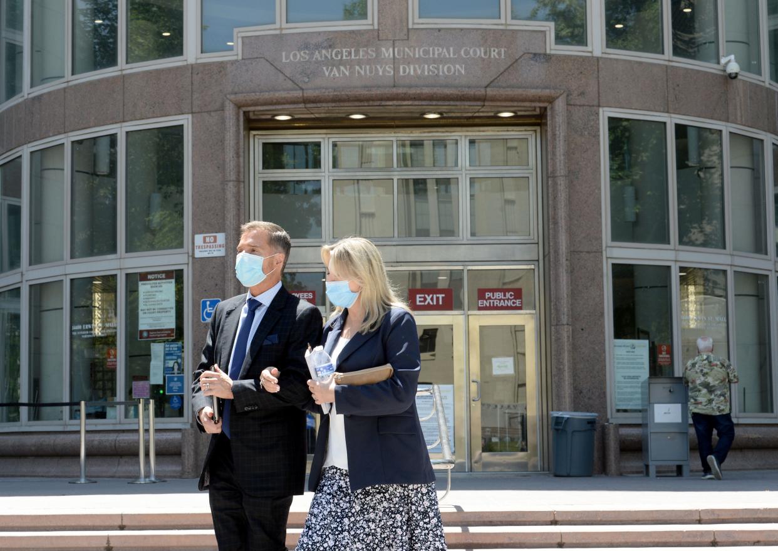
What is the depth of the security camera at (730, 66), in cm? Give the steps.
Opposite edges: (725, 56), (736, 78)
Physical span: about 35.7 cm
Span in pixels = sqrt((736 - 725)^2 + (78 - 56)^2) = 25 px
Focal length: about 1080 px
Depth = focal length * physical span / span in pixels = 1080 * 35.7 / 25 = 1542.2 cm
